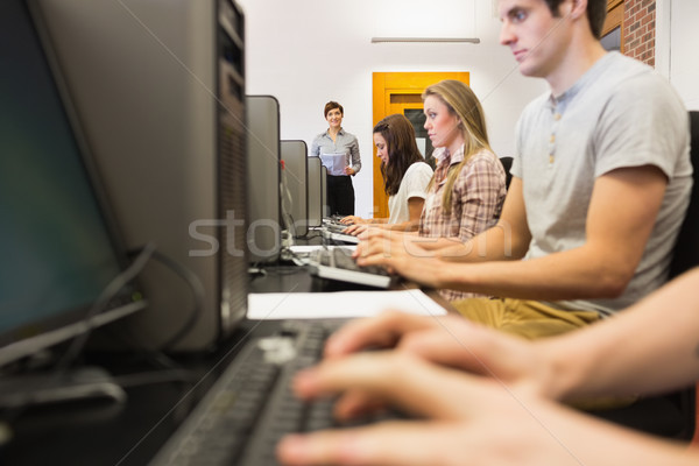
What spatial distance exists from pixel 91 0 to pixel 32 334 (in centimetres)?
39

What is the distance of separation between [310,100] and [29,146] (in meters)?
4.57

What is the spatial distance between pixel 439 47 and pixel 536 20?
4258 millimetres

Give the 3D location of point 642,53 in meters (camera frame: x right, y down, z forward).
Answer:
(2.29, -1.41, 3.52)

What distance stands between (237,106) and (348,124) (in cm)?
440

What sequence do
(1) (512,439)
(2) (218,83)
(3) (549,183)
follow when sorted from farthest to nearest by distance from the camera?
(3) (549,183)
(2) (218,83)
(1) (512,439)

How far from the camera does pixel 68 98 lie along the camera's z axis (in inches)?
20.0

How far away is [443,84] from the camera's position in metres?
1.92

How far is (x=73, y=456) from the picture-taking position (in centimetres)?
31

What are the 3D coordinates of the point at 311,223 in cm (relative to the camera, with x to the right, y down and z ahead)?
(-26, -7, 315)

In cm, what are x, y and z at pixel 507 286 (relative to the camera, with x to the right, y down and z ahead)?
(30, 10, 84)

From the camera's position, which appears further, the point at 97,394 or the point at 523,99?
the point at 523,99

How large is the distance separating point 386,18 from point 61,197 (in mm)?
4923

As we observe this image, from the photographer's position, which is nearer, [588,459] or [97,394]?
[588,459]

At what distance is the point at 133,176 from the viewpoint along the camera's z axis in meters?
0.54

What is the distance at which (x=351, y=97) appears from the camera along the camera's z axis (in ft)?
15.9

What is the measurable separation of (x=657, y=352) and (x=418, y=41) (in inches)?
193

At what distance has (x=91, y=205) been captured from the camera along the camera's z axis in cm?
51

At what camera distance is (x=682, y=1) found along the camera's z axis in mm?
3033

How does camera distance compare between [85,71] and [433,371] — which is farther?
[85,71]

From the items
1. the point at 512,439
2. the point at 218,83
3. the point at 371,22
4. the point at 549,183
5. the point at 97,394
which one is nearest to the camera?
the point at 512,439

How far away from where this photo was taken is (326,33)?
4758 millimetres

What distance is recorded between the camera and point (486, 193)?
1.50 metres
